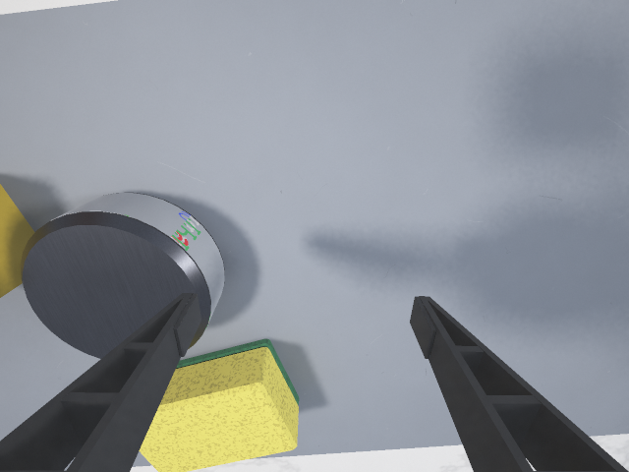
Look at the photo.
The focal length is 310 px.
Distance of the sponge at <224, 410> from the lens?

17.3 centimeters

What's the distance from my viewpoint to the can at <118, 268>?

13.4 centimeters

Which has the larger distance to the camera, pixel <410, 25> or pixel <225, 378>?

Pixel <225, 378>

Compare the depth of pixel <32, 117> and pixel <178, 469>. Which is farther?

Pixel <178, 469>

